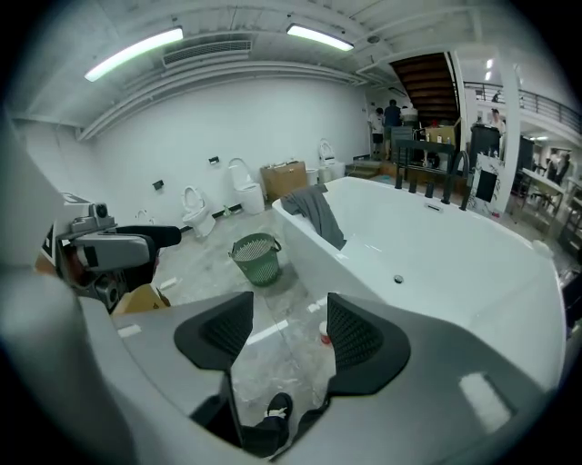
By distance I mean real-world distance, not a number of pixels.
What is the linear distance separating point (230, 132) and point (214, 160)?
0.576 meters

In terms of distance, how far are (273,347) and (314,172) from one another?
8.419 ft

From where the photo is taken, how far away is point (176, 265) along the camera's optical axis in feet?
4.623

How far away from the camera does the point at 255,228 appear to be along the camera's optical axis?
1818 mm

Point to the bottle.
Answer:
(325,331)

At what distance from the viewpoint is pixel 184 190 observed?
1837 millimetres

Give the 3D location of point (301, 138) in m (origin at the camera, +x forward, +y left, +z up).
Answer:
(2.624, -0.203, 1.851)

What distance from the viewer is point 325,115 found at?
2623 millimetres

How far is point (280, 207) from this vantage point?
2.618 feet

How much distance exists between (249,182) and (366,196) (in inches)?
78.41

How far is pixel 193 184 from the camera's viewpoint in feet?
6.812

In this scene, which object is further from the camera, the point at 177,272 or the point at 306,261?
the point at 177,272

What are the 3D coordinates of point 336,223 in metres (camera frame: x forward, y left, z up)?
(1.025, -0.338, 0.016)

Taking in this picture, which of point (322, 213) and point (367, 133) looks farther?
point (367, 133)

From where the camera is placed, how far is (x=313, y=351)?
1.822 feet

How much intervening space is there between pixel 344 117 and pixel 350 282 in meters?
4.000

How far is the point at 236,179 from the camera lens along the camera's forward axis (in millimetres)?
2227

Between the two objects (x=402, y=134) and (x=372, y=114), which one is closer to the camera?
(x=402, y=134)
